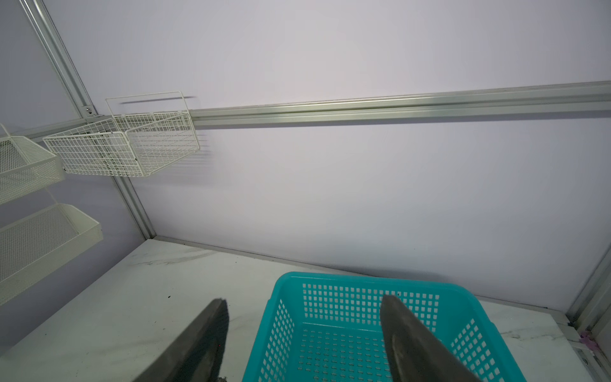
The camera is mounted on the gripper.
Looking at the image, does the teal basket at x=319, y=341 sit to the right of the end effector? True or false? True.
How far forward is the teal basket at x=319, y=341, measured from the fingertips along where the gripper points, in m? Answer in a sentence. In the gripper's forward direction, the gap from the tips to the teal basket at x=319, y=341 measures 0.187 m.
